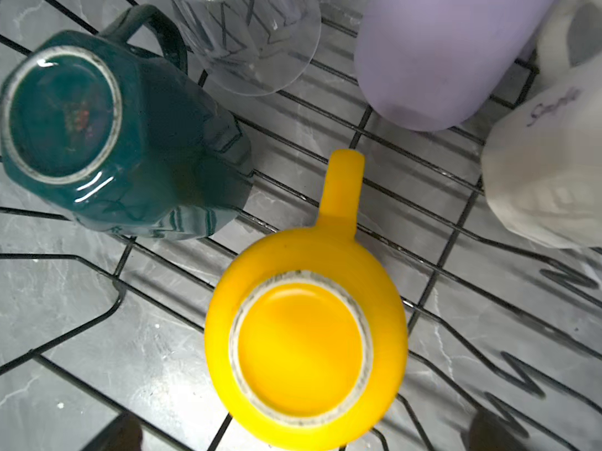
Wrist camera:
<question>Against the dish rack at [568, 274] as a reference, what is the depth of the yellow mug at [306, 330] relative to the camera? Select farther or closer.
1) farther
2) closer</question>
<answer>2)</answer>
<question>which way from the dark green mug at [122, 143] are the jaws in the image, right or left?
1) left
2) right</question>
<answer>2)</answer>
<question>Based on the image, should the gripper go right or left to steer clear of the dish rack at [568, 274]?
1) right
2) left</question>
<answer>2)</answer>
